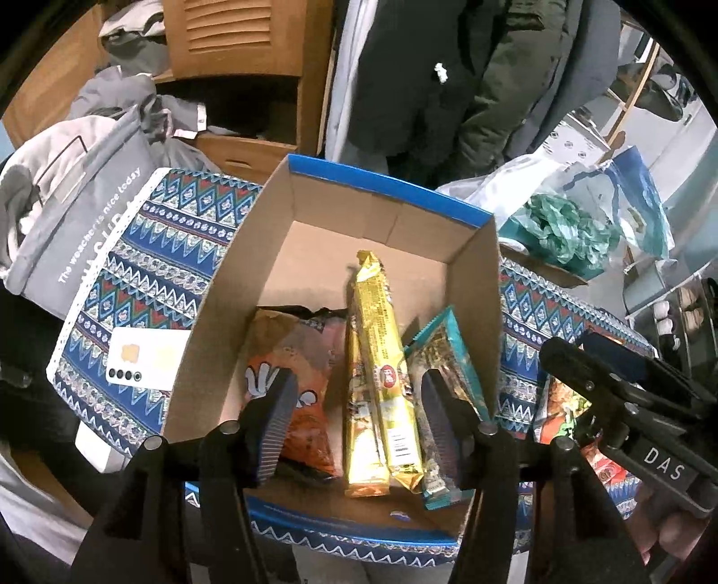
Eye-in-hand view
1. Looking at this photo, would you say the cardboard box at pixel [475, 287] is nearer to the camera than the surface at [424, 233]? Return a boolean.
true
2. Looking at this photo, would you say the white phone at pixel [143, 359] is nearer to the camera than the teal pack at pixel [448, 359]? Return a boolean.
false
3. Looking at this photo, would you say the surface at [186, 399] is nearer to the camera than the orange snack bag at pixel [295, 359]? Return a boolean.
true
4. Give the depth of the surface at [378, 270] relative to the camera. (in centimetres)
about 25.4cm
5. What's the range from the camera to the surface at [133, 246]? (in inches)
about 11.6in
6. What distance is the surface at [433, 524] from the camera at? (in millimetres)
about 163mm
